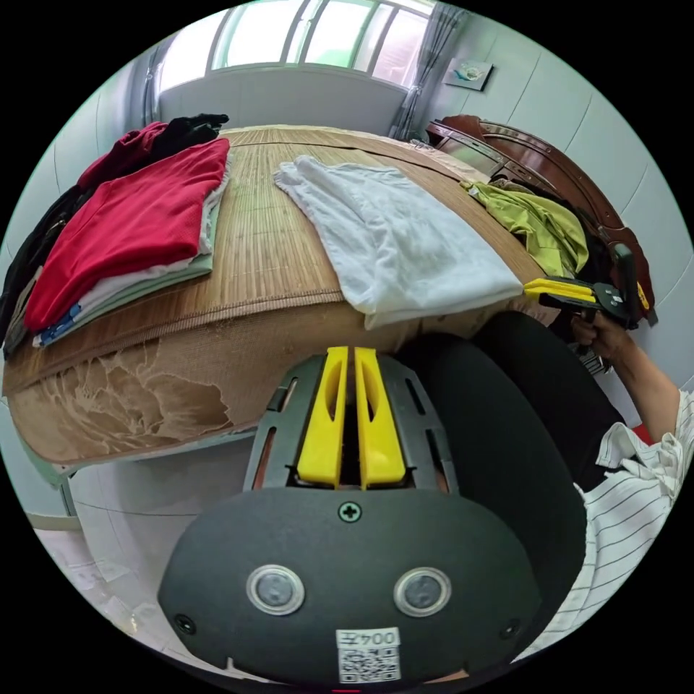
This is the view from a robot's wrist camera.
[INFO] estimated depth of the spot at pixel (252, 394): 25 cm
[INFO] camera range to the spot at pixel (212, 323): 18 cm
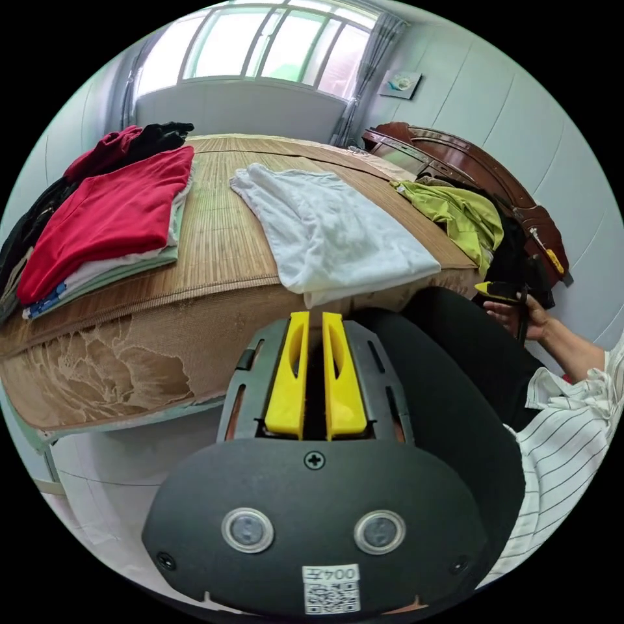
[INFO] estimated depth of the spot at pixel (350, 229): 32 cm
[INFO] camera range to the spot at pixel (229, 468): 4 cm
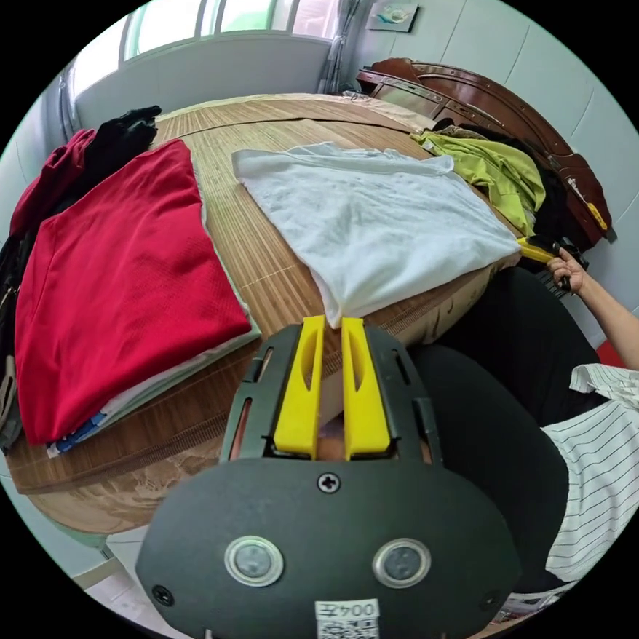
[INFO] estimated depth of the spot at pixel (256, 455): 6 cm
[INFO] camera range to the spot at pixel (326, 209): 30 cm
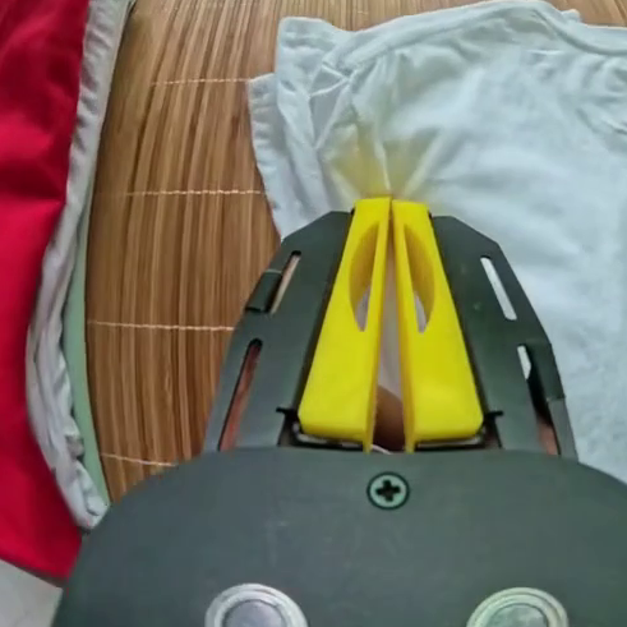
[INFO] estimated depth of the spot at pixel (102, 226): 23 cm
[INFO] camera range to the spot at pixel (383, 158): 20 cm
